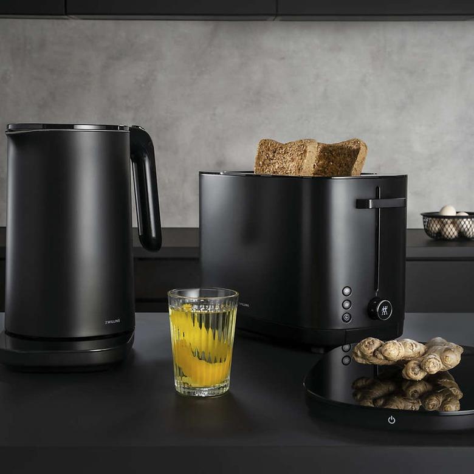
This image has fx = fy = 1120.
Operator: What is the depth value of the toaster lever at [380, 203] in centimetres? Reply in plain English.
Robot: The toaster lever at [380, 203] has a depth from the camera of 136 cm.
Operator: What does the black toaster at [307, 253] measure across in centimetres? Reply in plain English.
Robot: From the image, the width of the black toaster at [307, 253] is estimated at 21 cm.
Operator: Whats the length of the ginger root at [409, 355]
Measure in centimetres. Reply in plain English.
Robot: The longest measurement of the ginger root at [409, 355] is around 11 cm.
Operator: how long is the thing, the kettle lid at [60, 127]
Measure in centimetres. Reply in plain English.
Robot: The longest side of the kettle lid at [60, 127] is approximately 13 cm.
